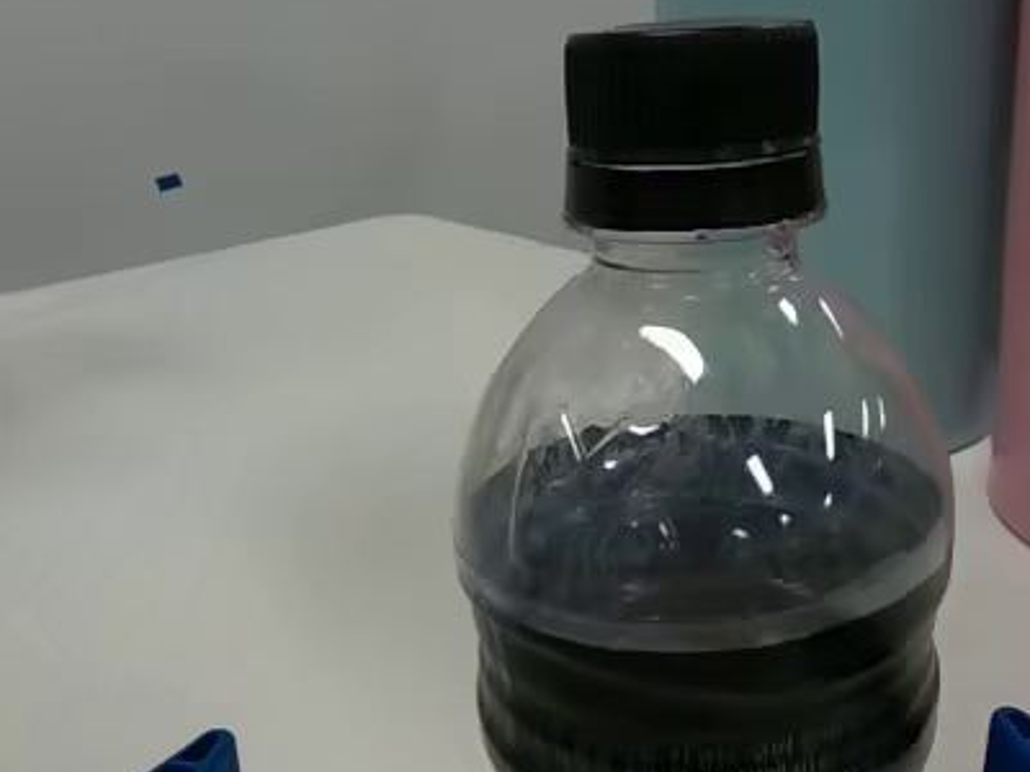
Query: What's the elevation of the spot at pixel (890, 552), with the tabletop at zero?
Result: 12.5 cm
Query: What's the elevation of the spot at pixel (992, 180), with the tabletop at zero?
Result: 11.4 cm
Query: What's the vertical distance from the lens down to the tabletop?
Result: 18.7 cm
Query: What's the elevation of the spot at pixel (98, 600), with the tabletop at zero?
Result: 0.0 cm
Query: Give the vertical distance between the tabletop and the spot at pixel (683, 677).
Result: 11.5 cm
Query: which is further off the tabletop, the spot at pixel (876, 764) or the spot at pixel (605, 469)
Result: The spot at pixel (605, 469)
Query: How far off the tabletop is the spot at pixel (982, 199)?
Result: 10.7 cm
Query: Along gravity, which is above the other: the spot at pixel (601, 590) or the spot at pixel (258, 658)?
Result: The spot at pixel (601, 590)
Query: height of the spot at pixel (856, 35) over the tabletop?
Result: 16.8 cm
